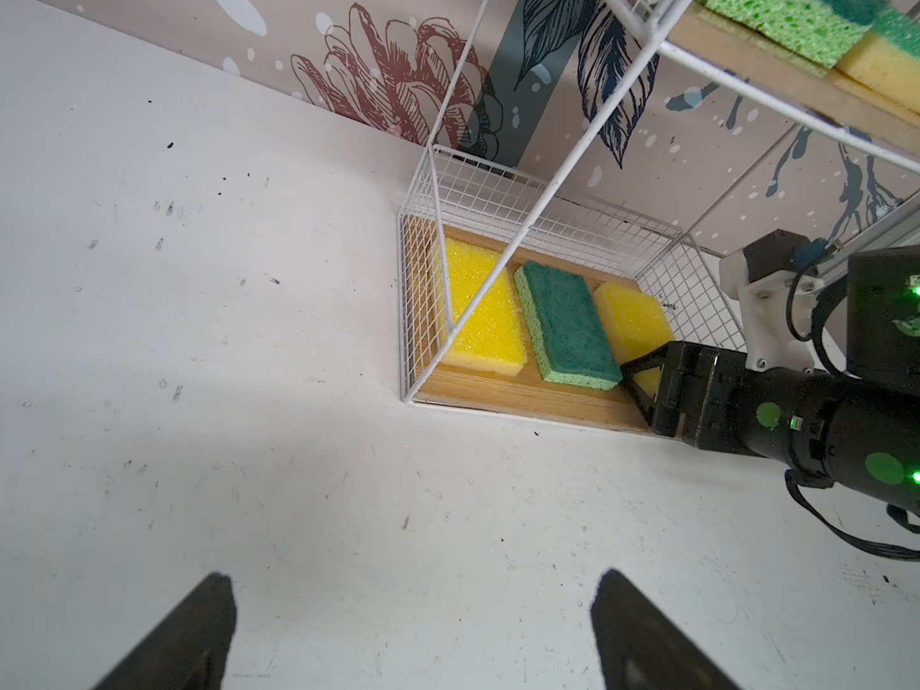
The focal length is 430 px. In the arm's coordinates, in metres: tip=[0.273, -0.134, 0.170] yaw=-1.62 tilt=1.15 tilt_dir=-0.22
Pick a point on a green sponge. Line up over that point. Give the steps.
Green sponge: at (556, 298)
Going straight down, the gripper lands at: (290, 655)
Error right in the picture ≈ 0.194 m
Error up in the picture ≈ 0.255 m
Picture right, in the arm's axes = (cos(yaw), sin(yaw)) = (cos(-1.62), sin(-1.62)) = (-0.049, -0.999)
Picture up, in the arm's axes = (-sin(yaw), cos(yaw)) = (0.999, -0.049)
Move = error right * picture right + error up * picture up = 0.194 * (-0.049, -0.999) + 0.255 * (0.999, -0.049) = (0.245, -0.206) m
New position = tip + move = (0.273, -0.134) + (0.245, -0.206) = (0.518, -0.340) m
Distance to move = sqrt(0.245^2 + (-0.206)^2) = 0.320 m
Lined up before the move (within 0.02 m)? 0.320 >= 0.02, so no
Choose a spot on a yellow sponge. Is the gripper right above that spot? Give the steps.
Yellow sponge: at (632, 314)
Going straight down, the gripper lands at: (290, 655)
Error right in the picture ≈ 0.289 m
Error up in the picture ≈ 0.266 m
Picture right, in the arm's axes = (cos(yaw), sin(yaw)) = (cos(-1.62), sin(-1.62)) = (-0.049, -0.999)
Picture up, in the arm's axes = (-sin(yaw), cos(yaw)) = (0.999, -0.049)
Move = error right * picture right + error up * picture up = 0.289 * (-0.049, -0.999) + 0.266 * (0.999, -0.049) = (0.252, -0.302) m
New position = tip + move = (0.273, -0.134) + (0.252, -0.302) = (0.525, -0.436) m
Distance to move = sqrt(0.252^2 + (-0.302)^2) = 0.393 m
Lined up (within 0.02 m)? 0.393 >= 0.02, so no
